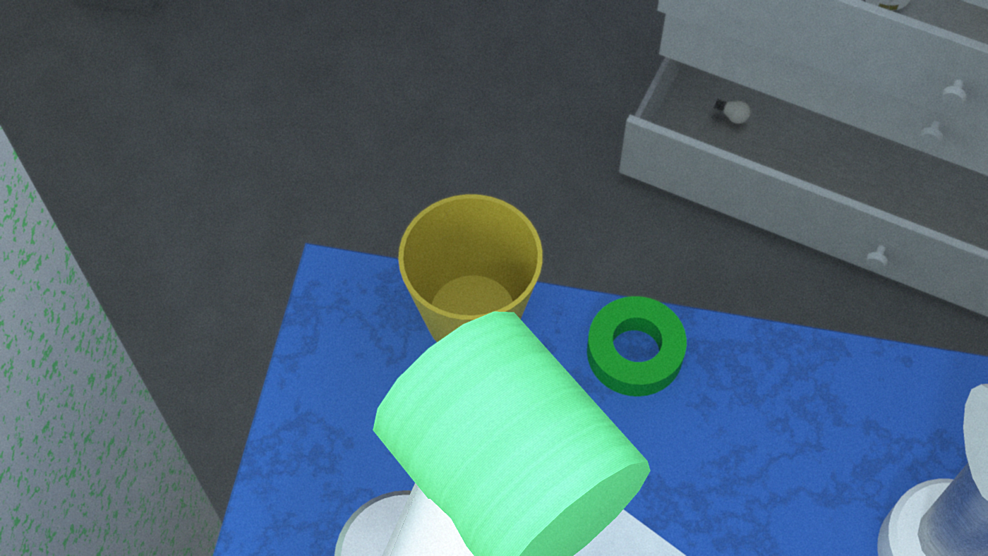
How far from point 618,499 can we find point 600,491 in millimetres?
26

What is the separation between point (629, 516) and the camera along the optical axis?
842mm

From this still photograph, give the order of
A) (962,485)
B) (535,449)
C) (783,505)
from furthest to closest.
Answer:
(783,505)
(962,485)
(535,449)

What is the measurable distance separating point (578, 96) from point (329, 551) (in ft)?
4.294

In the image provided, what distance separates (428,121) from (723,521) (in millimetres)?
1266

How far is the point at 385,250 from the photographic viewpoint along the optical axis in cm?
191.8

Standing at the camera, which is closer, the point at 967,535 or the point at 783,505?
the point at 967,535

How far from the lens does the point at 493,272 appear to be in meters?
0.911

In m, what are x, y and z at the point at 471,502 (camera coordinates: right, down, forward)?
(-0.007, 0.069, 0.416)

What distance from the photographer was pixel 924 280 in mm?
1850

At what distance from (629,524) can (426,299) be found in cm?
19.6

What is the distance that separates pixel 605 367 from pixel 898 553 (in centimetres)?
20.8

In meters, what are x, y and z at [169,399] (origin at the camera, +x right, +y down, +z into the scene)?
(-0.430, 0.162, 1.811)

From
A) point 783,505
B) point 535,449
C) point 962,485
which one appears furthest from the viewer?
point 783,505

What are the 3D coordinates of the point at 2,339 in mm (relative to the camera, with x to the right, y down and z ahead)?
(-343, 43, 953)

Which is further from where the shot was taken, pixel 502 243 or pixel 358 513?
pixel 502 243

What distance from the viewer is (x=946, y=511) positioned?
0.750 metres

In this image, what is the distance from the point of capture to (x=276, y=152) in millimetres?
1998

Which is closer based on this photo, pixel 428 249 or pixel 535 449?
pixel 535 449

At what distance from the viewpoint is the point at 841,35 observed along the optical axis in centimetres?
163.6

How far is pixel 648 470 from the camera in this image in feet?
1.438

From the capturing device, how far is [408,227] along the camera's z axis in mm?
848

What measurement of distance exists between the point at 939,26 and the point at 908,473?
1.029 m
